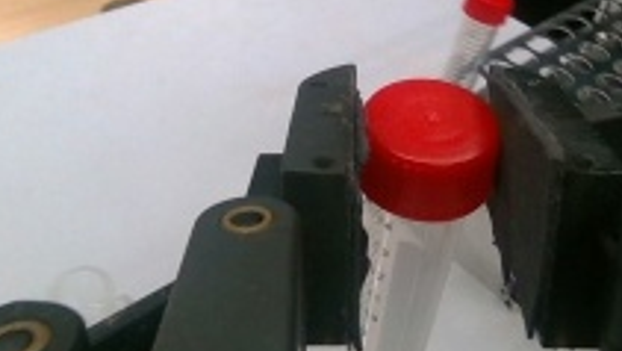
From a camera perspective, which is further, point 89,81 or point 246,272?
point 89,81

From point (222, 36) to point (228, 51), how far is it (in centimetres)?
1.8

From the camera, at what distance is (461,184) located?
0.091 metres

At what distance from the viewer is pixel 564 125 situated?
0.082 m

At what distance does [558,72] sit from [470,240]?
0.109 m

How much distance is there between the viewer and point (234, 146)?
380mm

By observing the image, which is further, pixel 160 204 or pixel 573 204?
pixel 160 204

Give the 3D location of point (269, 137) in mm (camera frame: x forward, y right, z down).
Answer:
(390, -24, -24)

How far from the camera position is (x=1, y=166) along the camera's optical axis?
346 mm

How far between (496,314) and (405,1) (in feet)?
1.009

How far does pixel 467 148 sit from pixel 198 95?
33.3cm

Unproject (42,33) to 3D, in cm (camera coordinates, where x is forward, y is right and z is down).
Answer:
(43.4, -17.9, -9.5)

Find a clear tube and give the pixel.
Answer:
[431,151]

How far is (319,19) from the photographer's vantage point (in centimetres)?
49.5

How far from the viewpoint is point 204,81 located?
1.381ft

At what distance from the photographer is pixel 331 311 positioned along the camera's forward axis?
3.06 inches

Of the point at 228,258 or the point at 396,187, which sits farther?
the point at 396,187

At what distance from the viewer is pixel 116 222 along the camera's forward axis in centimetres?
32.9
